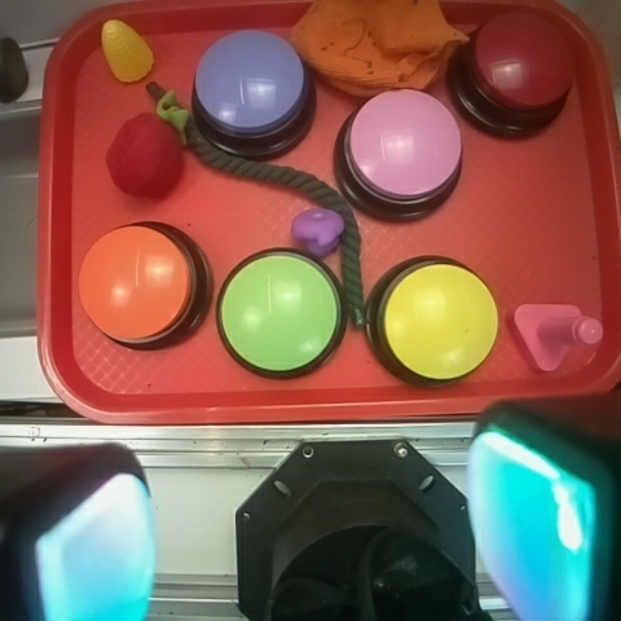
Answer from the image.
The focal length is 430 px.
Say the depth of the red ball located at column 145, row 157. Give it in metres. Approximately 0.252 metres
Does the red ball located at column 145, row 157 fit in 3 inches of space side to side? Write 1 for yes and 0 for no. 1
